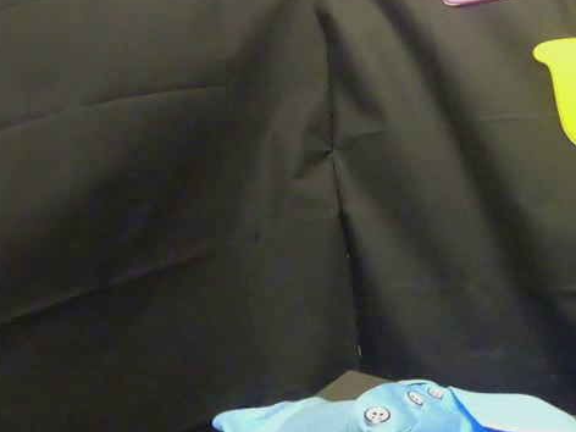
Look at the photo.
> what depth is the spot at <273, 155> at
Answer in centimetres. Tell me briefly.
The spot at <273, 155> lies at roughly 82.1 cm from the camera.
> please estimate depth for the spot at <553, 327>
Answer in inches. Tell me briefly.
The depth of the spot at <553, 327> is 25.7 in.
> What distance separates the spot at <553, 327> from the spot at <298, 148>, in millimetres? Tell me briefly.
The spot at <553, 327> and the spot at <298, 148> sit about 693 mm from each other.
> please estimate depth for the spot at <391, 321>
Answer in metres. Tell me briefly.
In camera coordinates, the spot at <391, 321> has a depth of 0.852 m.
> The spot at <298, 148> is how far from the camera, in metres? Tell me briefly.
In this image, the depth of the spot at <298, 148> is roughly 0.850 m.
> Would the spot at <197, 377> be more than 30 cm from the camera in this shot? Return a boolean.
true
